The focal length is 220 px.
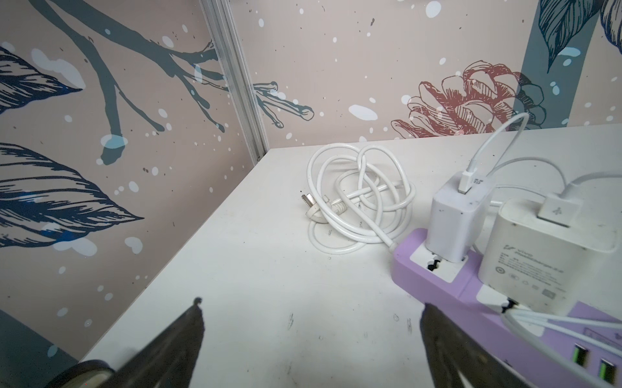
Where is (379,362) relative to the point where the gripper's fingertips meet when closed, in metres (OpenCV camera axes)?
(0.051, 0.067, 0.064)

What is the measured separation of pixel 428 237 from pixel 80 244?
37.5 cm

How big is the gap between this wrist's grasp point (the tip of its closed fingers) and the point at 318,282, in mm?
131

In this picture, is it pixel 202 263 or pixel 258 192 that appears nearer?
pixel 202 263

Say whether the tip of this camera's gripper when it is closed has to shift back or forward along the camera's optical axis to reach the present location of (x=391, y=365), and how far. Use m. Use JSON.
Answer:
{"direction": "forward", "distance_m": 0.060}

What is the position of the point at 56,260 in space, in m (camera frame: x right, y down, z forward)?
(-0.274, 0.072, 0.236)

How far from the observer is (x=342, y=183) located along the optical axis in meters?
0.362

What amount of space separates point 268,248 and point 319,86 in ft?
1.193

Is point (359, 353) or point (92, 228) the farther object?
point (92, 228)

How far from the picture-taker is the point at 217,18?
43.8 cm

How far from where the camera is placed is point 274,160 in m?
0.484

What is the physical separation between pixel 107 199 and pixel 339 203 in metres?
0.300

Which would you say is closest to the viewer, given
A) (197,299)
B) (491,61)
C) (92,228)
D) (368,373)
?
(368,373)

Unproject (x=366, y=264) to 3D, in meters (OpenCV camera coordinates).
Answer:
(0.059, 0.073, 0.227)

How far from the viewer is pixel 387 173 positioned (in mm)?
359

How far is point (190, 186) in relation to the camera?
1.315ft

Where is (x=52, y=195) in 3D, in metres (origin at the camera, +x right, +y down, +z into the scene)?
(-0.276, 0.006, 0.234)

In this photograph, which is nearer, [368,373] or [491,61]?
[368,373]

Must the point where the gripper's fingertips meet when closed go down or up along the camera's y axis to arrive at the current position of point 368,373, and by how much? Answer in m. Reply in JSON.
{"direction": "down", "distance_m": 0.072}

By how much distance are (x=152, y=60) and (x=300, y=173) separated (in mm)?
285

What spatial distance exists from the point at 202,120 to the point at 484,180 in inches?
17.62

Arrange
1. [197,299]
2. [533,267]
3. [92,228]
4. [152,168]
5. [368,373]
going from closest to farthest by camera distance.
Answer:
[533,267], [368,373], [197,299], [92,228], [152,168]

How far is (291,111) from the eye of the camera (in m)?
0.531

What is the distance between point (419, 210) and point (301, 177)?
20.1cm

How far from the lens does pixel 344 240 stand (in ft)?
0.849

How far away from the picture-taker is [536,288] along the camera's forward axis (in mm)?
132

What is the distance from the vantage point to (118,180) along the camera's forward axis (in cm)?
29.1
